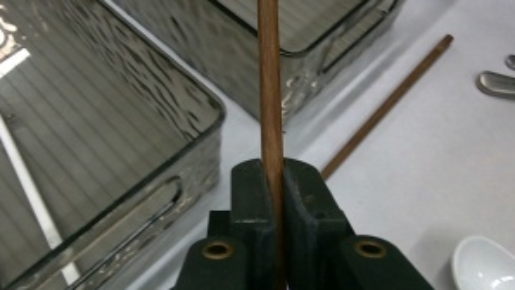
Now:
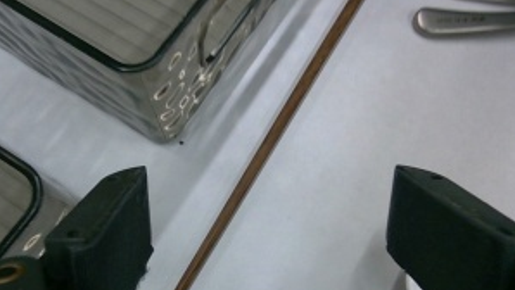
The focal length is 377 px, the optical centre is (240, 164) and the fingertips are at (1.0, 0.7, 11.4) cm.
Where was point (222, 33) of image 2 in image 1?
[333, 56]
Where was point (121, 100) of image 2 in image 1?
[260, 84]
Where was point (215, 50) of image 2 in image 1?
[327, 66]
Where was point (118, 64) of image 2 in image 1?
[279, 49]
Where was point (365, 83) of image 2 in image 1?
[432, 118]
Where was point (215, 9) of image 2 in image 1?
[339, 35]
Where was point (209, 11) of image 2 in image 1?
[337, 35]
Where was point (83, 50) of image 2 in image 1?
[259, 38]
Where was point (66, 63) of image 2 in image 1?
[228, 53]
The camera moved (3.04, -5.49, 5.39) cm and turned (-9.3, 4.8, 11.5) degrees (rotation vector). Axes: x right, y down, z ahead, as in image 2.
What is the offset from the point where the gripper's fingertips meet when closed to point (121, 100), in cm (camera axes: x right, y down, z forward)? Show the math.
Same point in image 1: (260, 84)
Lens distortion: small
With the camera's turn undone = (260, 84) rotated by (9.3, -4.8, -11.5) degrees = (205, 18)
Disparity in x = 205 - 121 = 84 px
Pixels from centre = 205 - 240 = -35 px
Depth = (focal length * move right - pixels from centre * move ahead) / disparity = (377 * 3.04 - (-35) * 5.39) / 84 = (1146.08 - (-188.65)) / 84 = 1334.73 / 84 = 15.9 cm
Right of the camera = (x - centre x) * depth / focal length = (121 - 240) * 15.9 / 377 = -5.0 cm
Down from the camera = (y - centre y) * depth / focal length = (100 - 164) * 15.9 / 377 = -2.7 cm
From the fingertips = (right, down, depth) - fingertips = (-5.0, -2.7, 15.9) - (1.0, 0.7, 11.4) = (-6.0, -3.4, 4.5) cm
Is that point where the fingertips would close? no
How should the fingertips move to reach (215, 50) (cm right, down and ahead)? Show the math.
Same point in image 1: (327, 66)
Lens distortion: small
With the camera's turn undone = (327, 66) rotated by (9.3, -4.8, -11.5) degrees = (270, -14)
Disparity in y = -14 - 50 = -64 px
Pixels from centre = -14 - 164 = -178 px
Depth = (focal length * move down - pixels from centre * move ahead) / disparity = (377 * (-5.49) - (-178) * 5.39) / (-64) = (-2069.73 - (-959.42)) / (-64) = -1110.31 / (-64) = 17.3 cm
Right of the camera = (x - centre x) * depth / focal length = (215 - 240) * 17.3 / 377 = -1.1 cm
Down from the camera = (y - centre y) * depth / focal length = (50 - 164) * 17.3 / 377 = -5.2 cm
From the fingertips = (right, down, depth) - fingertips = (-1.1, -5.2, 17.3) - (1.0, 0.7, 11.4) = (-2.1, -5.9, 5.9) cm
Is that point where the fingertips would close? no
